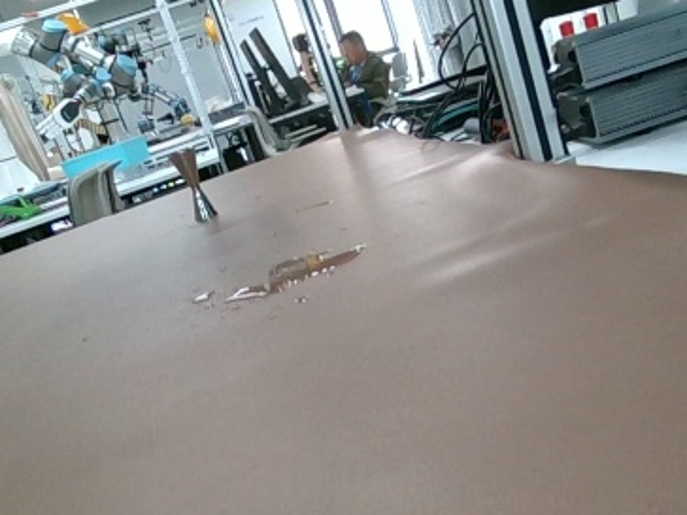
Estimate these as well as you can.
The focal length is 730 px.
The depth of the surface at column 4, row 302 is 1.096 m.
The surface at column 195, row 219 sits 1.265 m from the camera.
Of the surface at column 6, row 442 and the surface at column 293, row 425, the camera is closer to the surface at column 293, row 425.
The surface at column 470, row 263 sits 0.551 m from the camera.
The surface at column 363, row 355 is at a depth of 0.454 m.
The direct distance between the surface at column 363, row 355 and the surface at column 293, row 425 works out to 0.077 m.
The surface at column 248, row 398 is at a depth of 0.450 m.
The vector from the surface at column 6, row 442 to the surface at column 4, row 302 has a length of 0.631 m.
